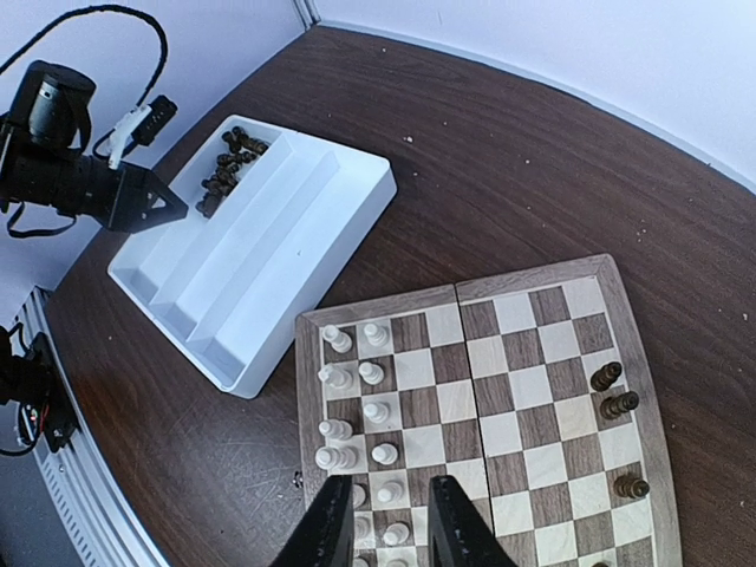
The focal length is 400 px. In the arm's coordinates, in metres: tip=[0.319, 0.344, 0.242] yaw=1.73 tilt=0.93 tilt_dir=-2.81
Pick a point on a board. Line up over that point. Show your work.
Board: pixel (308, 391)
Where the gripper would land: (454, 482)
Error right in the picture ≈ -0.114 m
Error up in the picture ≈ 0.077 m
Picture right, in the arm's axes = (cos(yaw), sin(yaw)) = (cos(1.73), sin(1.73)) = (-0.159, 0.987)
Picture up, in the arm's axes = (-sin(yaw), cos(yaw)) = (-0.987, -0.159)
Move = error right × picture right + error up × picture up = -0.114 × (-0.159, 0.987) + 0.077 × (-0.987, -0.159) = (-0.058, -0.125) m
New position = tip + move = (0.319, 0.344) + (-0.058, -0.125) = (0.261, 0.219) m
Distance to move = √((-0.058)² + (-0.125)²) = 0.138 m
Lined up before the move (within 0.02 m)? 0.138 ≥ 0.02, so no
